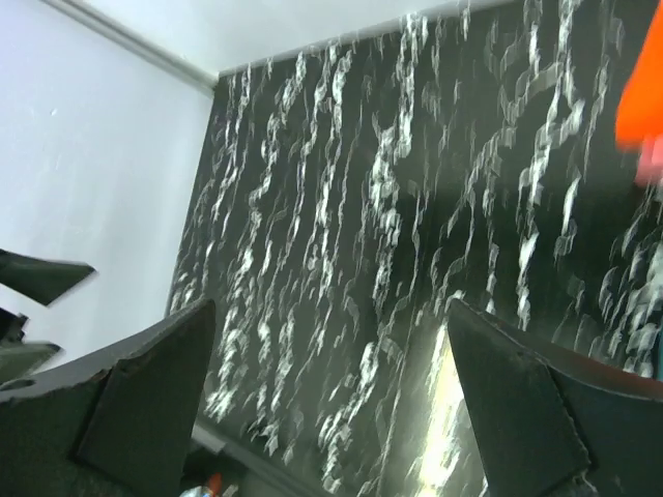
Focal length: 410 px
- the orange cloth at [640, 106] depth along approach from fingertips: 21.9 cm
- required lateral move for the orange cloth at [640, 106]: right
